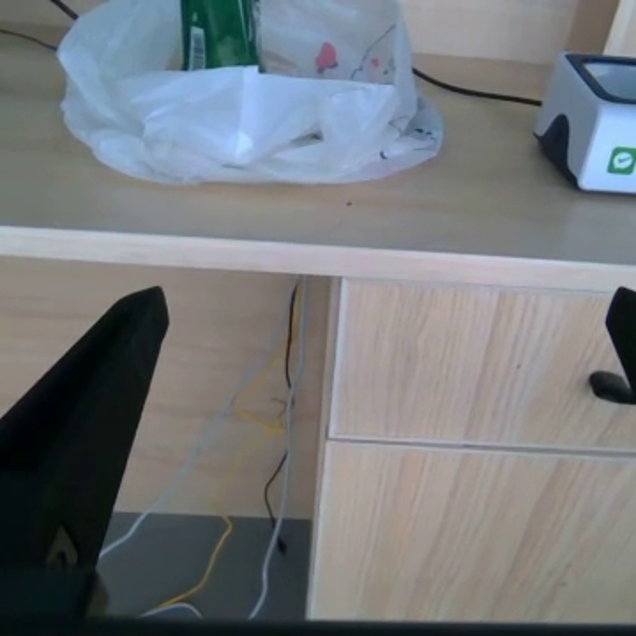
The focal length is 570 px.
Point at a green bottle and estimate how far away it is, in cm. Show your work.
Pixel: (227, 36)
Edge pixels: (182, 35), (256, 33)
Size in pixels = √((256 - 182)² + (35 - 33)²) = 74 px
Physical size ≈ 5.6 cm
Distance from the camera = focal length · physical size / size in pixels = 570 · 5.6 / 74 = 43.1 cm
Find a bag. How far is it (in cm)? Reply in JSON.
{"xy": [324, 121], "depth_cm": 27.9}
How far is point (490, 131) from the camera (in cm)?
47.0
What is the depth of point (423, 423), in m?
0.382
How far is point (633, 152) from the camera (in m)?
0.360
